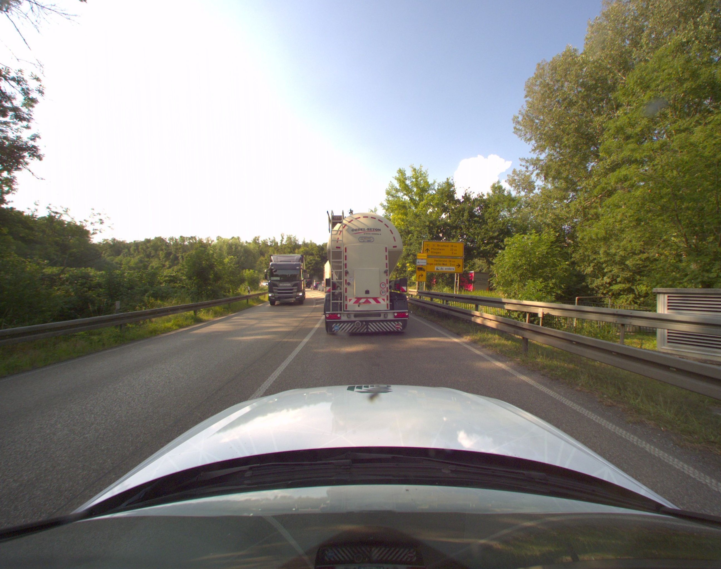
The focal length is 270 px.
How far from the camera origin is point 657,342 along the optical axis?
6.73 metres

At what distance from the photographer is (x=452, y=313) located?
30.6 ft

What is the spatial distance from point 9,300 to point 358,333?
15.4 m

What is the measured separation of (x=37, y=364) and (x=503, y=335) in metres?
10.7

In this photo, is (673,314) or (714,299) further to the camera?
(714,299)

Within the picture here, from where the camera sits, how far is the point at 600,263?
2141 cm

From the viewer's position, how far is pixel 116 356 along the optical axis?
602 centimetres

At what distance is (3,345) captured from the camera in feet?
16.5

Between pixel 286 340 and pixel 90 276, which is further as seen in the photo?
pixel 90 276

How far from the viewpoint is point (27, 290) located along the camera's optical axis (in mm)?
11932

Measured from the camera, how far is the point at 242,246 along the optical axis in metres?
48.0

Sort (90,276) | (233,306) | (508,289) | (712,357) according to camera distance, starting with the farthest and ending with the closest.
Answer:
(90,276), (233,306), (508,289), (712,357)

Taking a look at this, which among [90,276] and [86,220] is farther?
[90,276]

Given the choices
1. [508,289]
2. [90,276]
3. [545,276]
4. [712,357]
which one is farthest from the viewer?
[90,276]

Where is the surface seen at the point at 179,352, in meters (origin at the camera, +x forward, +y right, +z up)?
(6.16, -4.24, -1.58)

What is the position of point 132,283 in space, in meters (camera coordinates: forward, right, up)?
(17.69, -15.30, -0.05)

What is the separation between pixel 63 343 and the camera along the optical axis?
22.2ft

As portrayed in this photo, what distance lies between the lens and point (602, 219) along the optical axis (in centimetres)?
1766

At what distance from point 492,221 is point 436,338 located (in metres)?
20.3

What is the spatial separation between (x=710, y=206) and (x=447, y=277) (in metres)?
15.8

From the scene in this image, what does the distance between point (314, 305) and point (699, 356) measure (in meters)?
17.1

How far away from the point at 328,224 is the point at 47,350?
23.7 feet

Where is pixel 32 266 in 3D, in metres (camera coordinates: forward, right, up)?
(12.05, -14.88, 0.73)
